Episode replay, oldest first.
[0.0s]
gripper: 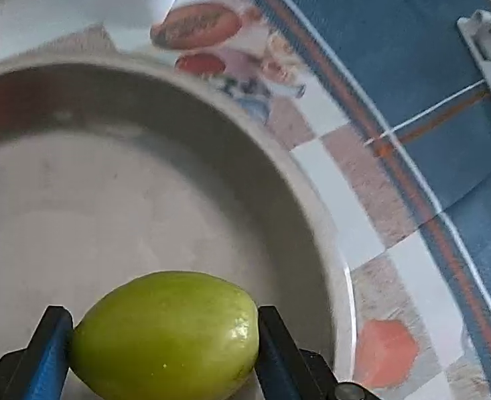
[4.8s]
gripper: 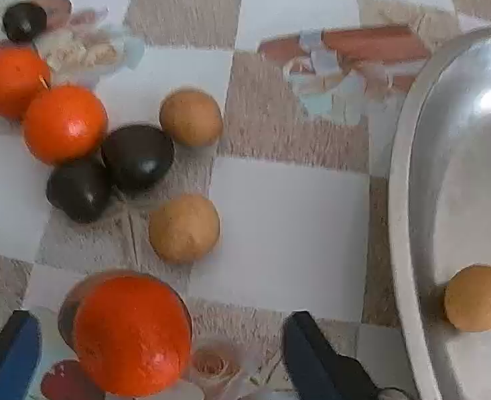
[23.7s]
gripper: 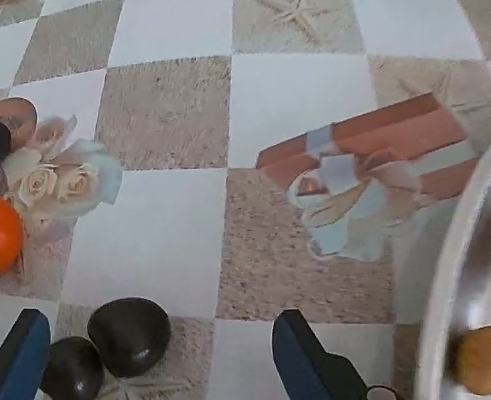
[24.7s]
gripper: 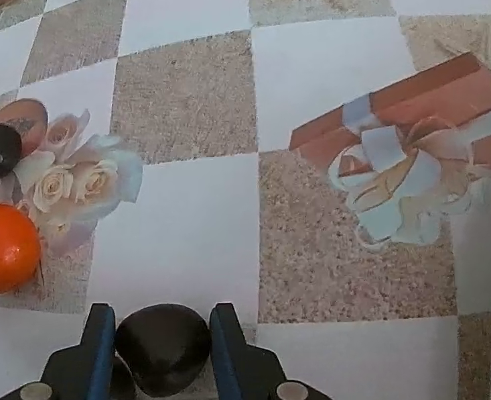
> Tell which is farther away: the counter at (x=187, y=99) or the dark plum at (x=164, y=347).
Probably the counter.
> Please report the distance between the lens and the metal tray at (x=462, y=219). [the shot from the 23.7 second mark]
I'd estimate 11.9cm.
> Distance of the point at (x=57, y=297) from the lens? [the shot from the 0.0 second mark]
15.6cm, roughly.
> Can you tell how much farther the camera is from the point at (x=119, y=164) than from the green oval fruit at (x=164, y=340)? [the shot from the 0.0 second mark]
That's about 8.8cm.
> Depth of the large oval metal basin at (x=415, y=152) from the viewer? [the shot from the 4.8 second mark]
I'd say 14.4cm.
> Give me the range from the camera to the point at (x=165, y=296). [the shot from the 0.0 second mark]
Around 9.7cm.
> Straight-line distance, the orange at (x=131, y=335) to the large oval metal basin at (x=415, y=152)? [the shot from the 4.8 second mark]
Looks like 11.6cm.
